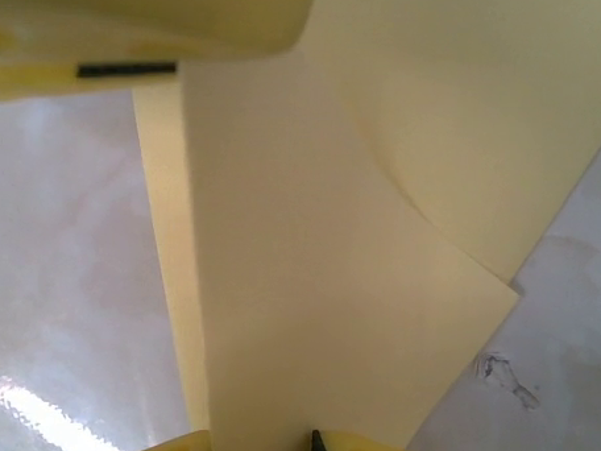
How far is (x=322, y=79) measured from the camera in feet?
0.37

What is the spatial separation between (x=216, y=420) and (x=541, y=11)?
105 mm

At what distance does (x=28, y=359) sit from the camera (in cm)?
11.2

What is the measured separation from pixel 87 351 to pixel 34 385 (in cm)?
1.5

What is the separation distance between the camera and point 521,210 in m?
0.11

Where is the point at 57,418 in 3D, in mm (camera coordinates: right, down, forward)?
(-54, 43, 110)

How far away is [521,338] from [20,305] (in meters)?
0.11

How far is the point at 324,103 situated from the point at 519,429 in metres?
0.08

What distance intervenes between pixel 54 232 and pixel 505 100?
102 mm

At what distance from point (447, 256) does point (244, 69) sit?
0.193 ft

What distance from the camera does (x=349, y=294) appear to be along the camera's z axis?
104 millimetres

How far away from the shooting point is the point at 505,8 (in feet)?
0.36

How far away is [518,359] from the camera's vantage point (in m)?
0.10

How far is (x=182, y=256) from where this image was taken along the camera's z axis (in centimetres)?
11.2

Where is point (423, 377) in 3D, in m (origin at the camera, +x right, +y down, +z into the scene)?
(0.024, 0.030, 0.102)

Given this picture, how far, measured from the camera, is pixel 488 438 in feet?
0.33

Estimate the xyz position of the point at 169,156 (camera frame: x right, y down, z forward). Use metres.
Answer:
(-0.029, -0.015, 0.114)

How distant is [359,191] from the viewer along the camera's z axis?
0.354 feet
